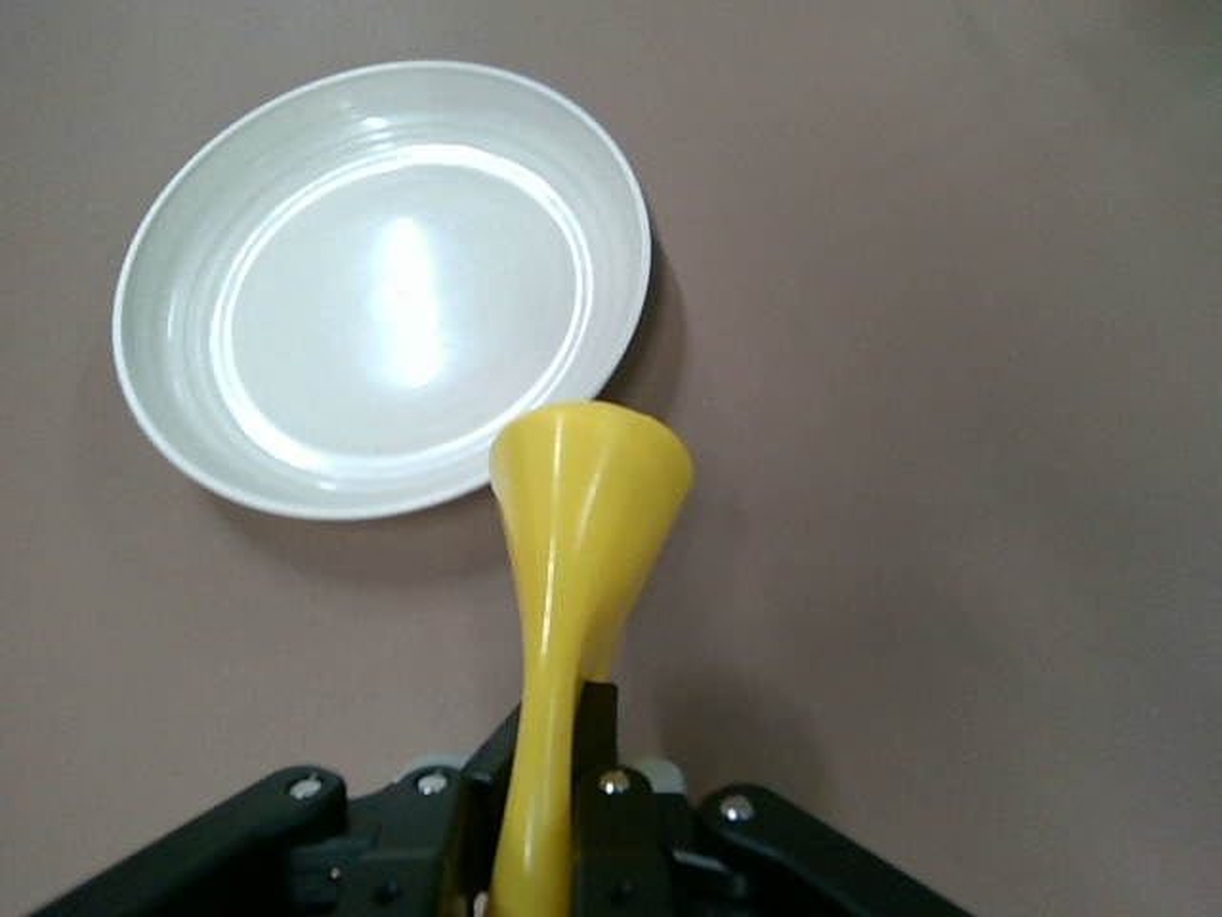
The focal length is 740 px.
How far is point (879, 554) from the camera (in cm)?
24.3
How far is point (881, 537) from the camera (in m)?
0.24
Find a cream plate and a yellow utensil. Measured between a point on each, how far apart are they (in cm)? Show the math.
Cream plate: at (401, 262), depth ≈ 29.6 cm
Yellow utensil: at (592, 478), depth ≈ 15.1 cm
Gap in the image plane ≈ 11.6 cm
Depth gap = 29.6 − 15.1 = 14.5 cm
Distance = √(gap in the image plane² + depth gap²) = √(11.6² + 14.5²) = 18.6 cm
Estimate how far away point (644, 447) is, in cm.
15.7
